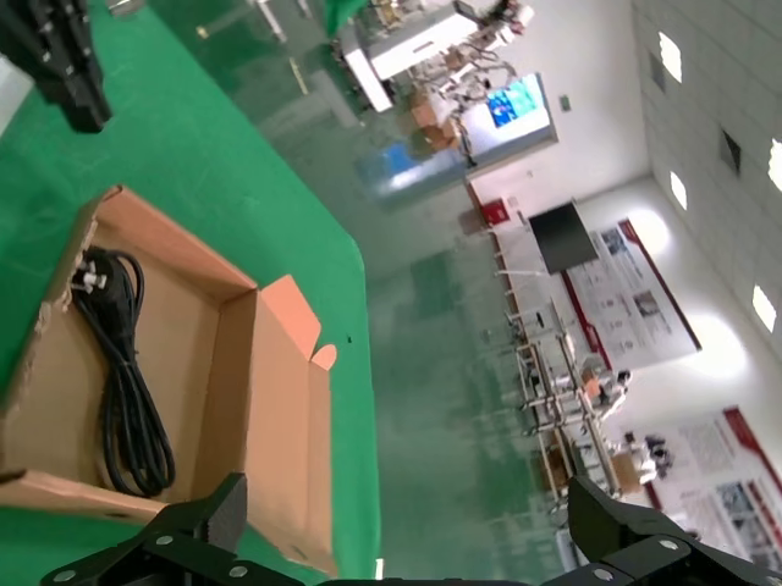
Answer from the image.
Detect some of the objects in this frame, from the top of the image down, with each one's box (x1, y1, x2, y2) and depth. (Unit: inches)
cardboard box: [444, 48, 469, 72], 207.2 in
cardboard box: [411, 89, 437, 128], 233.3 in
cardboard box: [423, 121, 458, 151], 244.3 in
cardboard box: [0, 187, 337, 575], 18.6 in
red box: [481, 199, 510, 226], 276.7 in
black monitor: [529, 204, 597, 275], 248.2 in
wall poster: [562, 220, 701, 371], 223.1 in
black power cable: [71, 247, 175, 497], 15.1 in
metal frame rack: [508, 302, 621, 513], 194.7 in
wall poster: [632, 408, 782, 571], 176.8 in
cardboard box: [539, 447, 568, 491], 188.6 in
cardboard box: [611, 453, 643, 494], 172.6 in

